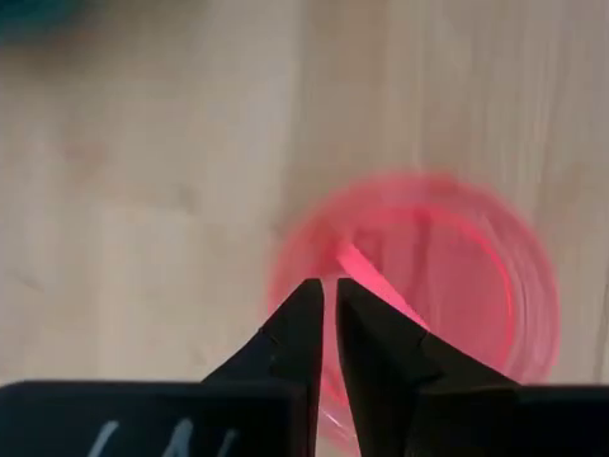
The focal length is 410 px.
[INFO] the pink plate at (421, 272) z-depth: 0.229 meters
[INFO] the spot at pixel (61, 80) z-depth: 0.215 meters
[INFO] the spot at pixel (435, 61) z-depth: 0.226 meters
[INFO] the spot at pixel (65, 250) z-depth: 0.218 meters
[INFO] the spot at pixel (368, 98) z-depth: 0.225 meters
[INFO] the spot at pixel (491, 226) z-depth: 0.231 meters
